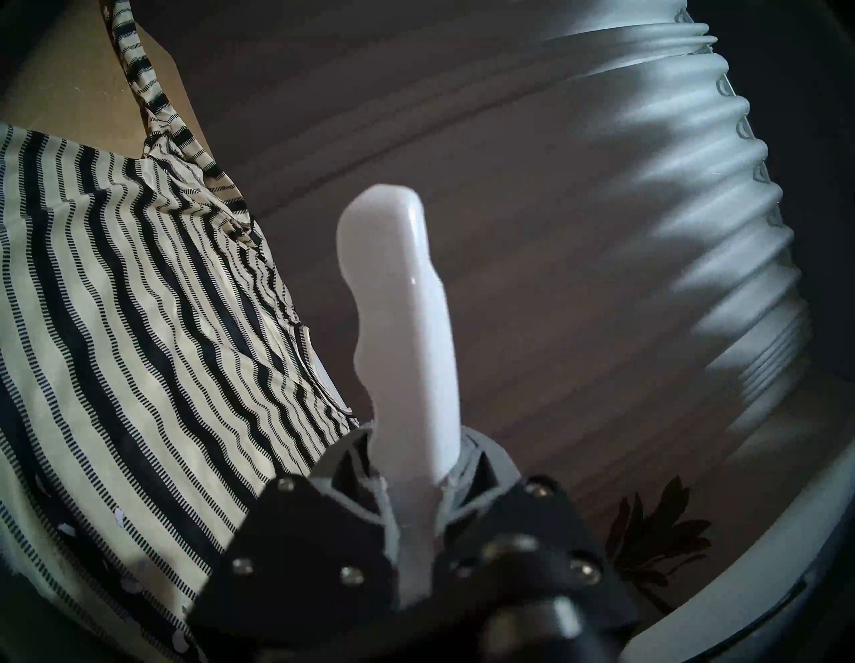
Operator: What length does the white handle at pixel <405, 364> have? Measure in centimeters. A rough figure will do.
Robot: 8 centimeters.
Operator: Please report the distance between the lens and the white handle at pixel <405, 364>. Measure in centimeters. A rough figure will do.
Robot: 8 centimeters.
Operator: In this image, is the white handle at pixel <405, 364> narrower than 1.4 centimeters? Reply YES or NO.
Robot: NO.
